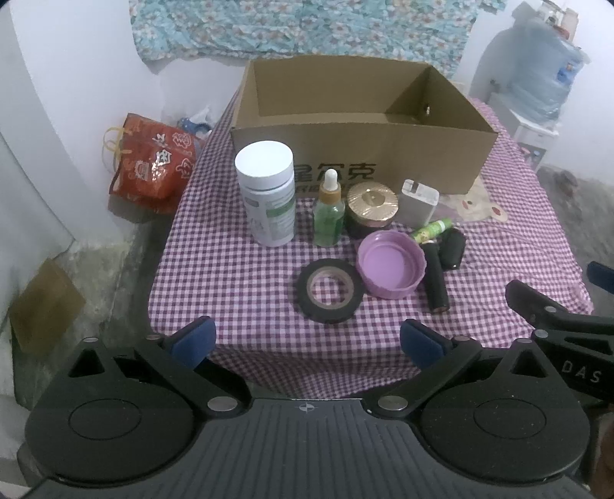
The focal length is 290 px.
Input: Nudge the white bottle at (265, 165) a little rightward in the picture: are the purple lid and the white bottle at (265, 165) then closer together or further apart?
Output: closer together
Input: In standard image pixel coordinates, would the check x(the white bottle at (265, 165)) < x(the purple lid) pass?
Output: yes
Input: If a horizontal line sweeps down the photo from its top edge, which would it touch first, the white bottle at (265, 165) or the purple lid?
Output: the white bottle
